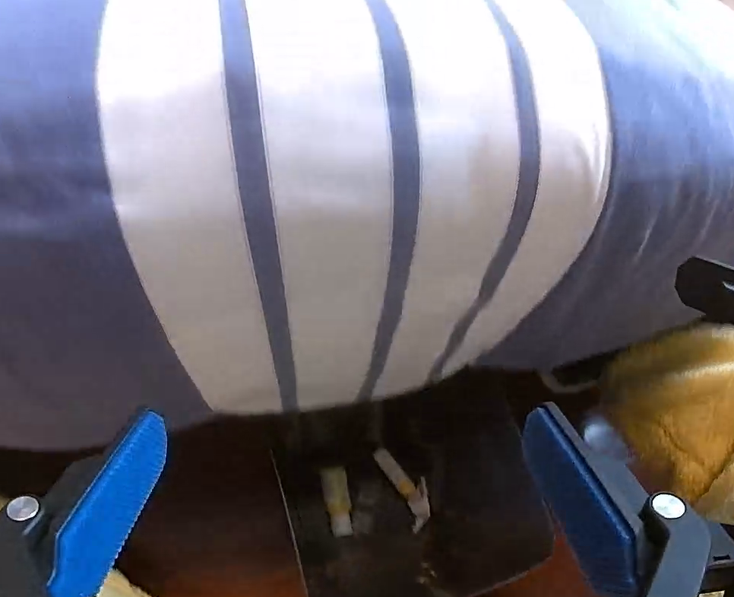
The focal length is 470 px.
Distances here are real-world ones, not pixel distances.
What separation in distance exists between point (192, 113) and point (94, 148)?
0.034m

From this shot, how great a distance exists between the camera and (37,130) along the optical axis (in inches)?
4.63

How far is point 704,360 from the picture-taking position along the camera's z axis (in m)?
0.387

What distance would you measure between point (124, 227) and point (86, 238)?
1.5cm

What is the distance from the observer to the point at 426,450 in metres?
0.546

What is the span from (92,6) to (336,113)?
11.1 cm

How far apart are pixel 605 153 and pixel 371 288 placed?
4.73 inches

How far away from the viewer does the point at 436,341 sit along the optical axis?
10.59 inches

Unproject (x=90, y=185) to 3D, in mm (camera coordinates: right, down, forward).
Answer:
(-89, -36, 130)

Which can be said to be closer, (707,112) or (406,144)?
(406,144)

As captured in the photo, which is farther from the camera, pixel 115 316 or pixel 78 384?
pixel 78 384

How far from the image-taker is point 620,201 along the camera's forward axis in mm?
196

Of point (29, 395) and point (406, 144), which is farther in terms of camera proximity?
point (29, 395)

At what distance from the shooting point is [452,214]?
177 mm

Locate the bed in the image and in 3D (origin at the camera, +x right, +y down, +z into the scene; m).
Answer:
(347, 157), at (-0.006, -0.047, 0.151)

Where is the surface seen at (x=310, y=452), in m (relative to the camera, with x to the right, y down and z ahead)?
(-0.065, 0.181, 0.525)

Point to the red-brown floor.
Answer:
(210, 537)

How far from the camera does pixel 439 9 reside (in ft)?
0.505

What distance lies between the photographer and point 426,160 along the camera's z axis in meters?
0.160
